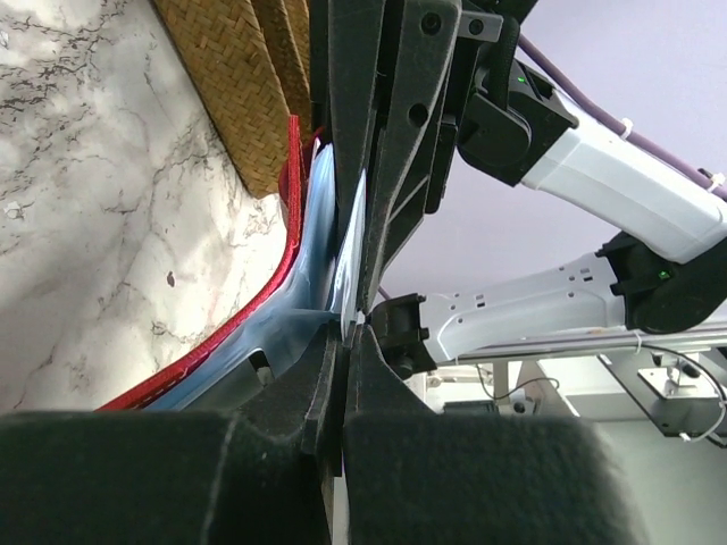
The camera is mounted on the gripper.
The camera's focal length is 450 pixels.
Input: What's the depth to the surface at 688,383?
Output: 0.813 m
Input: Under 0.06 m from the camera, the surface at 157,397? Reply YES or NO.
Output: NO
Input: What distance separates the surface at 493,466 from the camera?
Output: 0.031 m
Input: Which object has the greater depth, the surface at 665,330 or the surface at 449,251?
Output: the surface at 449,251
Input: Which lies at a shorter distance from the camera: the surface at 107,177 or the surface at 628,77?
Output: the surface at 107,177
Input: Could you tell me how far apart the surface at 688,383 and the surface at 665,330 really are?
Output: 0.531 m
